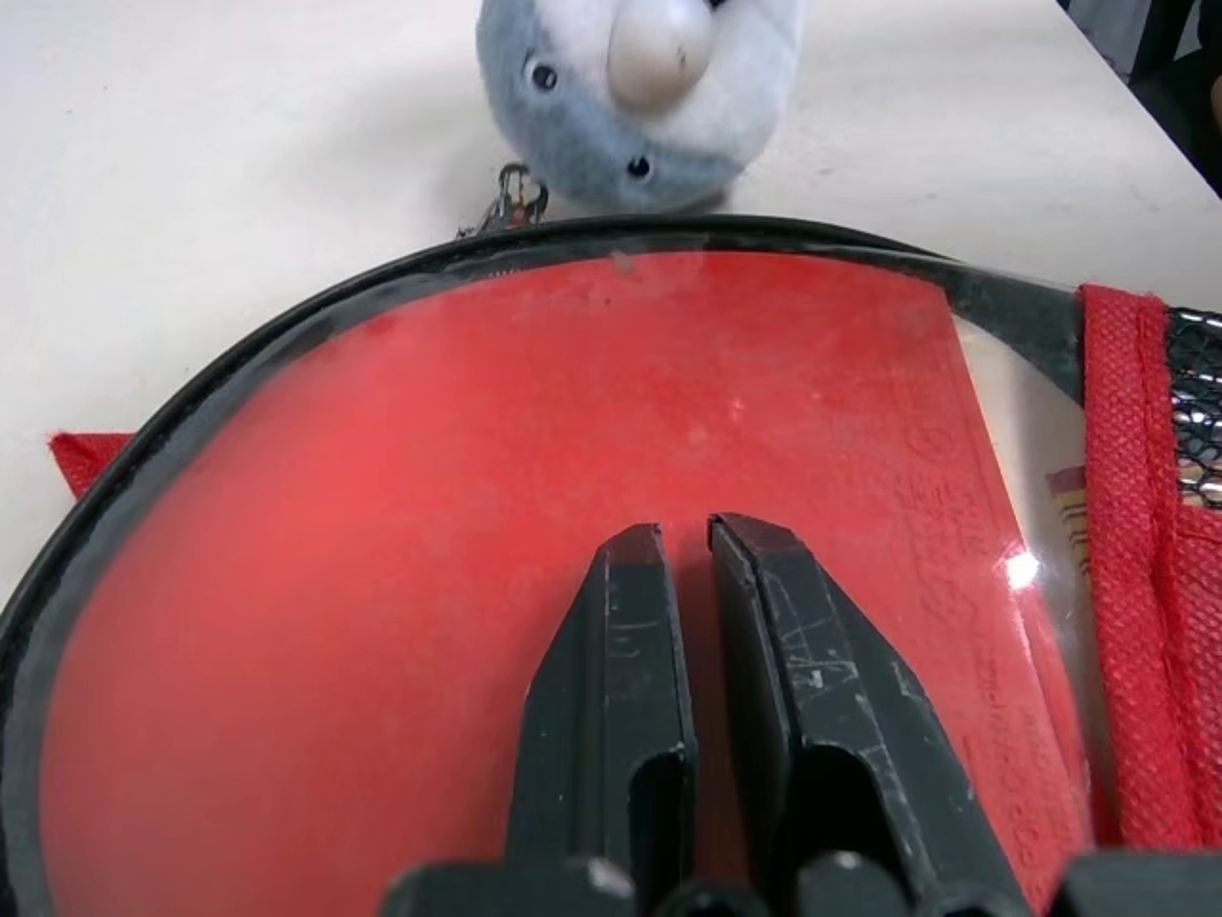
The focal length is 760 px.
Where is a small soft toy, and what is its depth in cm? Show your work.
Position in the image: (634, 104)
Edge pixels: (491, 106), (783, 106)
Apparent size = 783 - 491 = 292 px
Real size: about 6.5 cm
Depth = focal length * real size / apparent size = 760 * 6.5 / 292 = 16.9 cm
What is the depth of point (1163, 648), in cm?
9.6
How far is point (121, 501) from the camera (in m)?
0.12
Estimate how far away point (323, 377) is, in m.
0.14
